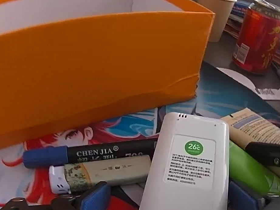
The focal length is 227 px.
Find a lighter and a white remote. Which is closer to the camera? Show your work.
Lighter: pixel (100, 173), depth ≈ 16.2 cm
White remote: pixel (188, 171), depth ≈ 13.6 cm
Depths: 13.6 < 16.2
Closer: white remote
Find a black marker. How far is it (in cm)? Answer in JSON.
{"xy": [88, 155], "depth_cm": 17.0}
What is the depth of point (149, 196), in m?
0.126
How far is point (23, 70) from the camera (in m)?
0.134
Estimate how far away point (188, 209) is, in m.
0.120
